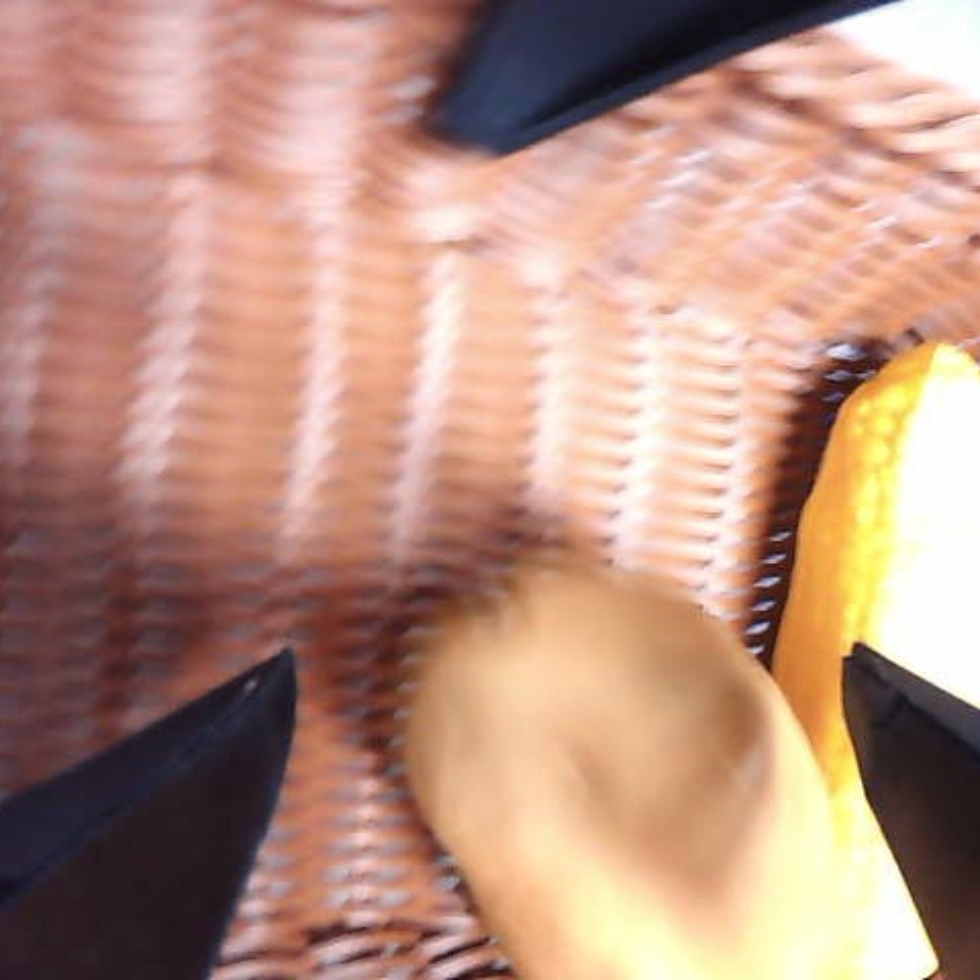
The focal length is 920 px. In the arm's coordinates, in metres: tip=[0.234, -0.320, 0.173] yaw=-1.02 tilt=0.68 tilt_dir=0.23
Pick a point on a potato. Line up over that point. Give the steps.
Potato: at (619, 797)
Where the gripper would land: (543, 688)
Error right in the picture ≈ 0.010 m
Error up in the picture ≈ -0.017 m
Picture right, in the arm's axes = (cos(yaw), sin(yaw)) = (cos(-1.02), sin(-1.02)) = (0.523, -0.852)
Picture up, in the arm's axes = (-sin(yaw), cos(yaw)) = (0.852, 0.523)
Move = error right * picture right + error up * picture up = 0.010 * (0.523, -0.852) + (-0.017) * (0.852, 0.523) = (-0.009, -0.017) m
New position = tip + move = (0.234, -0.320) + (-0.009, -0.017) = (0.225, -0.337) m
Length of the move = sqrt((-0.009)^2 + (-0.017)^2) = 0.019 m
Already lined up (within 0.02 m)? 0.019 < 0.02, so yes
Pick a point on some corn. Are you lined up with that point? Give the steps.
Corn: at (905, 593)
Where the gripper would land: (543, 688)
Error right in the picture ≈ 0.079 m
Error up in the picture ≈ 0.022 m
Picture right, in the arm's axes = (cos(yaw), sin(yaw)) = (cos(-1.02), sin(-1.02)) = (0.523, -0.852)
Picture up, in the arm's axes = (-sin(yaw), cos(yaw)) = (0.852, 0.523)
Move = error right * picture right + error up * picture up = 0.079 * (0.523, -0.852) + 0.022 * (0.852, 0.523) = (0.060, -0.056) m
New position = tip + move = (0.234, -0.320) + (0.060, -0.056) = (0.294, -0.376) m
Length of the move = sqrt(0.060^2 + (-0.056)^2) = 0.082 m
Lined up (within 0.02 m)? 0.082 >= 0.02, so no
